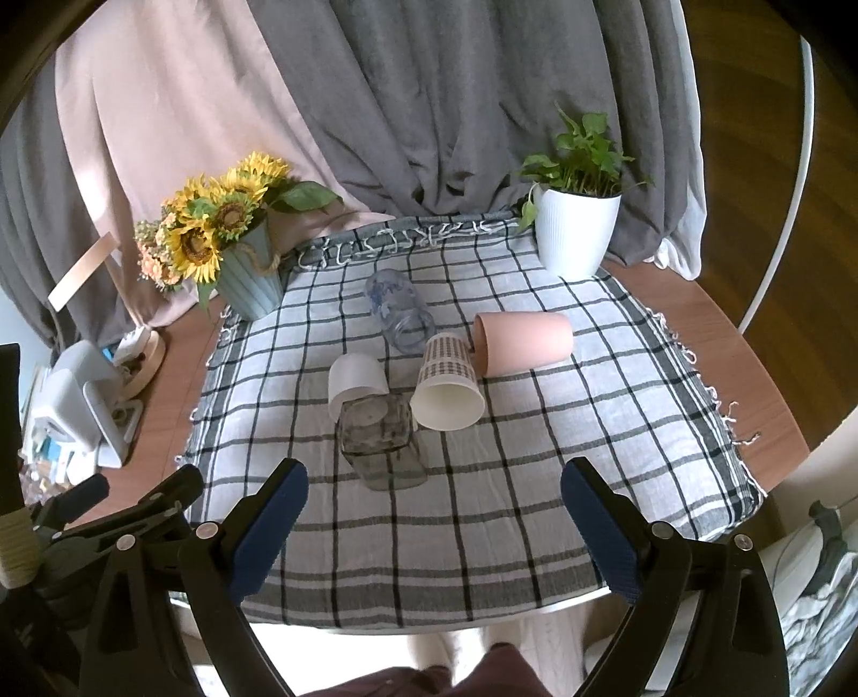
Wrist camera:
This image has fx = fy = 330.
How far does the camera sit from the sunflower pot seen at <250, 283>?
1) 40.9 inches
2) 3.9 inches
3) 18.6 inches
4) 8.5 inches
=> 3
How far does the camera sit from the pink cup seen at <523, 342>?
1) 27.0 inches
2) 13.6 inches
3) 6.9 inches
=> 2
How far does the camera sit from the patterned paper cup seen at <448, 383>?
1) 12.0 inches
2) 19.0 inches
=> 1
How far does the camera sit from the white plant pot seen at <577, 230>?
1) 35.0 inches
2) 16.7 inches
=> 2
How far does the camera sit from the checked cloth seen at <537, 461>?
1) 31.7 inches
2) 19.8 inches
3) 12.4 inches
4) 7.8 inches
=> 3
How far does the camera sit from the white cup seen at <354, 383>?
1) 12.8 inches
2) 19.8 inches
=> 1
